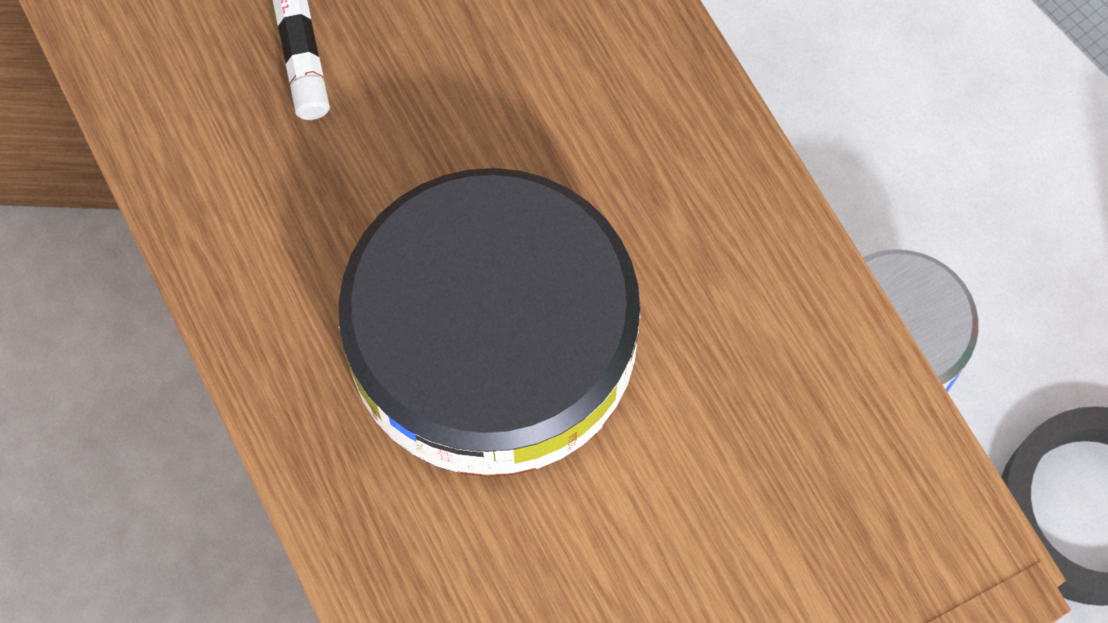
From the camera's viewpoint, the closer of point x=951, y=203 and point x=289, y=235 is point x=289, y=235.
Measured from the camera, point x=908, y=33 is 105.9 centimeters away.
Measured from the camera, point x=859, y=217 sits behind point x=882, y=312 by 47.1 centimeters.
The can @ x=490, y=321 is at a depth of 51.0 centimeters.
